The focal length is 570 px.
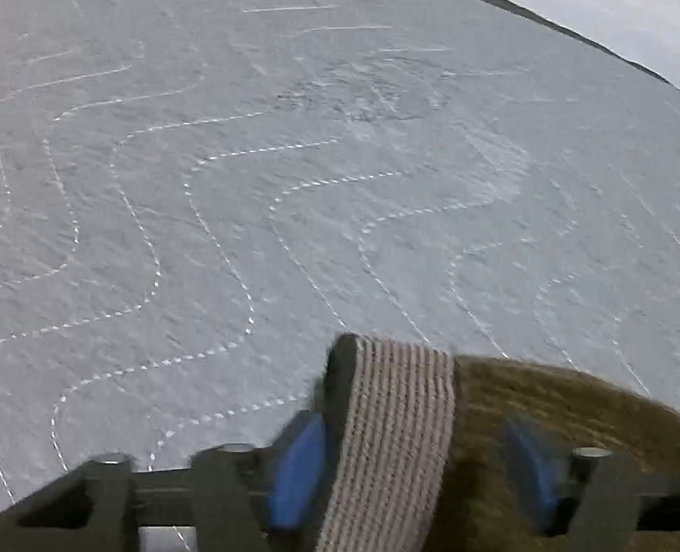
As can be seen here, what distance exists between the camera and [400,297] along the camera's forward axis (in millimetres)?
288

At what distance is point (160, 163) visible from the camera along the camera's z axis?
308 millimetres

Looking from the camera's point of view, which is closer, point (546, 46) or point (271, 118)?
point (271, 118)

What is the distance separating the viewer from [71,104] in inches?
12.60

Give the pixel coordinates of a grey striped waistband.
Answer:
[389, 449]

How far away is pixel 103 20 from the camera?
36.4cm

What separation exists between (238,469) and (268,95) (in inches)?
11.50

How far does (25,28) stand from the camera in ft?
1.15

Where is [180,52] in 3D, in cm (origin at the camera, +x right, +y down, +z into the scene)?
(-11.2, -15.0, 35.7)

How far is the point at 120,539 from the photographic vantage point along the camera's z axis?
0.237 ft

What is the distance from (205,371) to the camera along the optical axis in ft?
0.83

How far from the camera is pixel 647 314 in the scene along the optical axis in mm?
308

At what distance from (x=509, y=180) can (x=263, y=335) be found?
0.600 feet

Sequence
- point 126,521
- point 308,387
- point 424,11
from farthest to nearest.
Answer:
1. point 424,11
2. point 308,387
3. point 126,521

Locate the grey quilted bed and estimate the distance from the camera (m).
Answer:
[278, 157], 0.323 m

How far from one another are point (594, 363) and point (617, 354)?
0.062 ft

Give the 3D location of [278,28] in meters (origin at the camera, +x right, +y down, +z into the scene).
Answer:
(-0.048, -0.177, 0.383)

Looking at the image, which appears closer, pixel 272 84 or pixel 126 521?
pixel 126 521

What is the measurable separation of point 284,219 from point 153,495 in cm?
22.4
